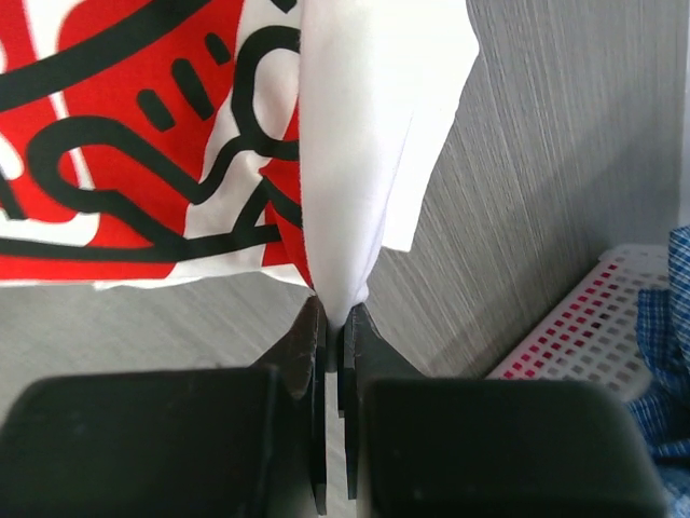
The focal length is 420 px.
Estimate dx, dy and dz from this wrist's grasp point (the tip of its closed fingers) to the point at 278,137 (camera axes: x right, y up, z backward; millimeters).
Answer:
(-25, 68, -26)

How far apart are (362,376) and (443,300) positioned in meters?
0.230

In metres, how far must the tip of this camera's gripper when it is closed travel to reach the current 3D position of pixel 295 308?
0.092

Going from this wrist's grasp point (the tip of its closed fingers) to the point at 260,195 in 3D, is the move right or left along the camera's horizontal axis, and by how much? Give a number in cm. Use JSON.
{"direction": "left", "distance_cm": 3.4}

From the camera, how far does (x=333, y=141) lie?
12.9 cm

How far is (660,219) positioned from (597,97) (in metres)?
0.202

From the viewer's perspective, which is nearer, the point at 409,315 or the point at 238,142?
the point at 238,142

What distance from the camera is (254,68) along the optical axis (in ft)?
0.527

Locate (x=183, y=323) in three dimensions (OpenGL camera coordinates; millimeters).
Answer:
(-80, -32, -206)

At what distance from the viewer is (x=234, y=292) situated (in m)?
0.213

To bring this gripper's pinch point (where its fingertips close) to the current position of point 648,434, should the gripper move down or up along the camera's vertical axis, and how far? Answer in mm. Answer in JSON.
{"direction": "down", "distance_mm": 81}

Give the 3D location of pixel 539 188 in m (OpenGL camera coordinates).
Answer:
(0.142, 0.051, -0.308)

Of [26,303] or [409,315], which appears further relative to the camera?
[409,315]

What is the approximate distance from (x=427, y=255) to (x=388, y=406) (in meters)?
0.247

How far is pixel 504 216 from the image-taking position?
29.9 cm

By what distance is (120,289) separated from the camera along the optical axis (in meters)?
0.185

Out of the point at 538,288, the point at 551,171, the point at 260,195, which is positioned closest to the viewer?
the point at 260,195

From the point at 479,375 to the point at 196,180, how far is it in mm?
293

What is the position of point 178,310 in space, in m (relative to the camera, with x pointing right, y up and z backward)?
(-0.081, -0.025, -0.202)

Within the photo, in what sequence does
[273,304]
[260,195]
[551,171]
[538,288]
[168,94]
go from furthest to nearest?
[538,288], [551,171], [273,304], [260,195], [168,94]

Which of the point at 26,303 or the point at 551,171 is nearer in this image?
the point at 26,303

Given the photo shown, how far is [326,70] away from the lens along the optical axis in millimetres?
121

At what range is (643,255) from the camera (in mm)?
360

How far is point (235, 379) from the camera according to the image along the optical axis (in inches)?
1.35

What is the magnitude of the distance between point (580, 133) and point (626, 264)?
0.130 metres

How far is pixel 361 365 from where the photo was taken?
86mm

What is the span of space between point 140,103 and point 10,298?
0.094 m
